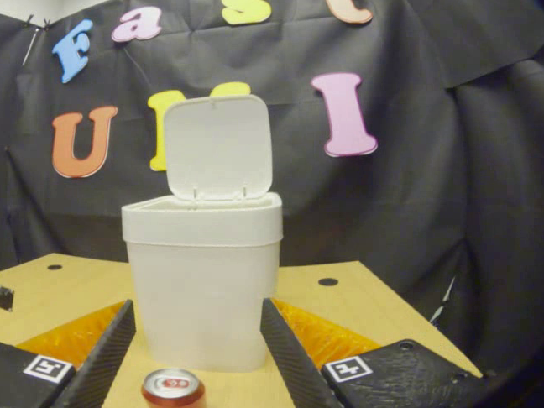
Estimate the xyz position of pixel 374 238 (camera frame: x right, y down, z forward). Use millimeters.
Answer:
(340, 128, 818)

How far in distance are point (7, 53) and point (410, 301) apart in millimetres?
2090

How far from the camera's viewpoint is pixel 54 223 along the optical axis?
0.778 m

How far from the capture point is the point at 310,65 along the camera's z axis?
2.523ft

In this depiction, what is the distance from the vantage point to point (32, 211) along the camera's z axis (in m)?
0.755

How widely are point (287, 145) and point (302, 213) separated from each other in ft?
0.765

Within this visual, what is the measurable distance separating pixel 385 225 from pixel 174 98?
0.831 meters

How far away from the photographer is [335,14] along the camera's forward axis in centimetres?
73.4

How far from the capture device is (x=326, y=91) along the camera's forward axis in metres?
0.760

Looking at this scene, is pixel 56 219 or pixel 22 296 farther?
pixel 56 219

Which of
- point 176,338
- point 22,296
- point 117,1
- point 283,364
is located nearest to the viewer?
point 283,364

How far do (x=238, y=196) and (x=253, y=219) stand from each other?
0.666ft

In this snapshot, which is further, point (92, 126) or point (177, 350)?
point (92, 126)

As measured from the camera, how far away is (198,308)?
1.001ft

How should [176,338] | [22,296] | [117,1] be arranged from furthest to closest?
[117,1]
[22,296]
[176,338]

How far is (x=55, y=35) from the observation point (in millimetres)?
716

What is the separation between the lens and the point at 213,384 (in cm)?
30.8

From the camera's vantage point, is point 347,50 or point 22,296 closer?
point 22,296

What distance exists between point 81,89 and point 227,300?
104.3 cm

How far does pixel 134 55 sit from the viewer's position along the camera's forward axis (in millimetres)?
762

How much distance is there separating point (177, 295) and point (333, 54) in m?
0.895

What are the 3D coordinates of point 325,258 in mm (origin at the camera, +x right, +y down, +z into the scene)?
(179, 199, 839)

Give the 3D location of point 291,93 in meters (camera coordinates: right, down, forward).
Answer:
(0.080, -0.387, 0.779)
